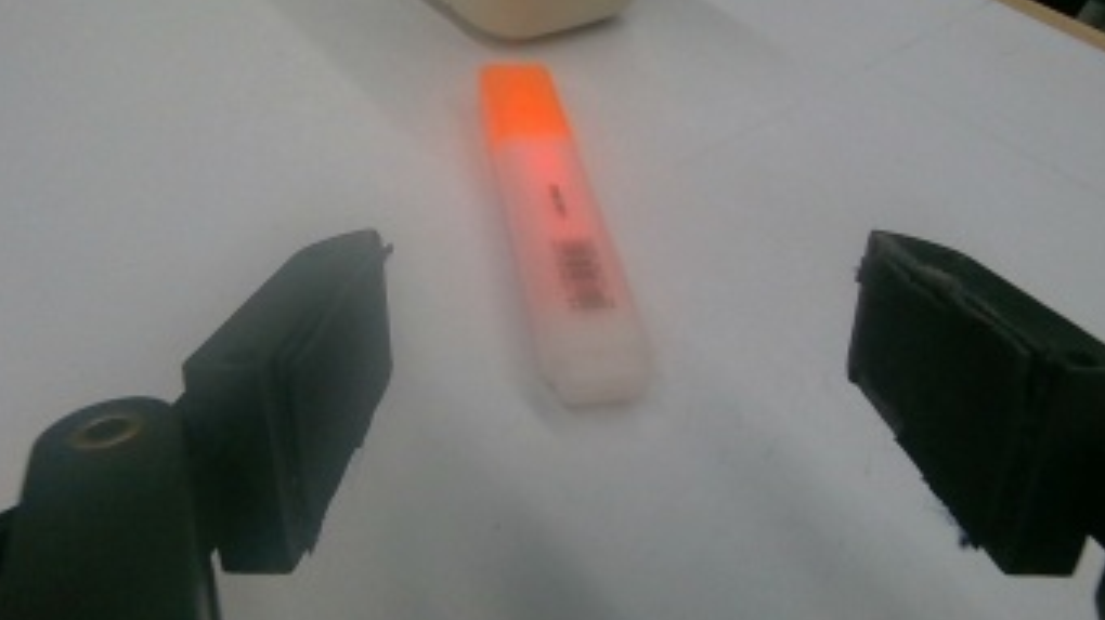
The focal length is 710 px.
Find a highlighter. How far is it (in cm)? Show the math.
Location: (560, 235)
Edge pixels: (510, 249), (600, 220)
Apparent size = √((600 - 510)² + (249 - 220)²) = 95 px
Actual size ≈ 2.4 cm
Distance from the camera = focal length · actual size / apparent size = 710 · 2.4 / 95 = 17.9 cm
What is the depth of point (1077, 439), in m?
0.066
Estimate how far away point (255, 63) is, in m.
0.231
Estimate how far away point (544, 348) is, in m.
0.157
